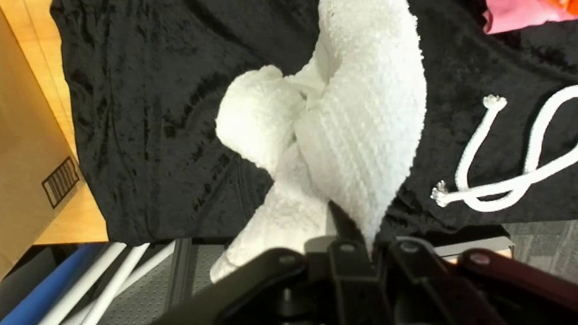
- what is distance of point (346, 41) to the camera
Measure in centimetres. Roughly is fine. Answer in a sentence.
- Seen from the camera, point (346, 41) lies at a depth of 18 centimetres.
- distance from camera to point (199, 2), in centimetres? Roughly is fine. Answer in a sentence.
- Looking through the camera, point (199, 2) is about 49 centimetres away.
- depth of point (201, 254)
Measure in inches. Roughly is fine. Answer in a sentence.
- The range from the camera to point (201, 254) is 59 inches.
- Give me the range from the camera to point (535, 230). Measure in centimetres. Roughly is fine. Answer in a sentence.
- From the viewpoint of this photo, point (535, 230) is 171 centimetres away.
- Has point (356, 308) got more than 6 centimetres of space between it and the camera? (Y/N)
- Y
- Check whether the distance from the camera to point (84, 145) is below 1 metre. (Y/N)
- Y
